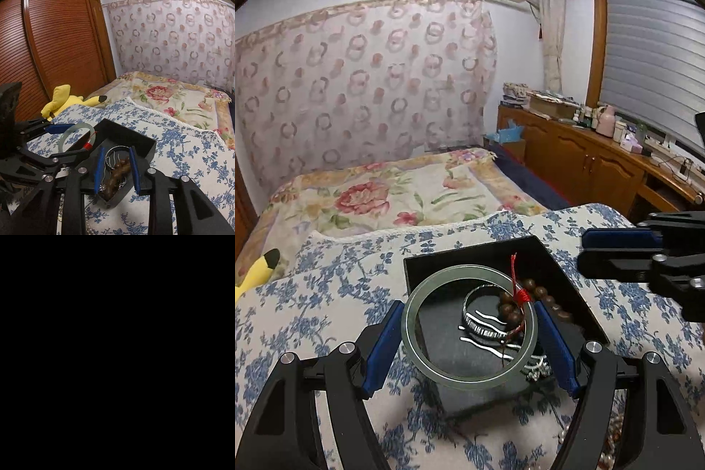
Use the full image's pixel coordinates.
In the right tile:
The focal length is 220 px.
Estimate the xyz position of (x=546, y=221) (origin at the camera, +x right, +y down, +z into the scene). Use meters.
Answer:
(0.120, -0.021, 0.333)

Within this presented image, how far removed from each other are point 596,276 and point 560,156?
5.366 ft

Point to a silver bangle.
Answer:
(482, 325)

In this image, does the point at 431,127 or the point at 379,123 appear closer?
the point at 379,123

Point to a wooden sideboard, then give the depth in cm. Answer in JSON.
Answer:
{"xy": [579, 158], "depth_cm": 134.9}

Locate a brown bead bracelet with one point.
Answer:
(541, 291)

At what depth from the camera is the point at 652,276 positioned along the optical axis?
8.2 centimetres

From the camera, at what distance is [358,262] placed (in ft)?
0.82

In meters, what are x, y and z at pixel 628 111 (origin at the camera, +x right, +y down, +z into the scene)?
(1.243, -0.999, 1.231)

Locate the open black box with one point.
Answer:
(471, 260)

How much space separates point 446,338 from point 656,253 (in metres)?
0.18

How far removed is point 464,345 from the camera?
0.588 ft

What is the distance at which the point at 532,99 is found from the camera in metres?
1.56

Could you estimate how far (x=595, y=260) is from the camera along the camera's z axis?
109 mm

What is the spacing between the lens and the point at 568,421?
123 mm

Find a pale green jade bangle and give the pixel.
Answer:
(412, 347)

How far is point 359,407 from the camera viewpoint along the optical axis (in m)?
0.04

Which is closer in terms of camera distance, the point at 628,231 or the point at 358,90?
the point at 628,231

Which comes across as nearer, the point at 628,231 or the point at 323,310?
the point at 628,231

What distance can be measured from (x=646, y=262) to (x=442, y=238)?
241 millimetres

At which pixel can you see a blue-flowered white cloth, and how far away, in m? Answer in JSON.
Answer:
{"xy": [325, 289], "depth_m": 0.213}

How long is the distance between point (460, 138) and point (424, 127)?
0.36 metres

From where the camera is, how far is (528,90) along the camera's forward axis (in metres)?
1.69
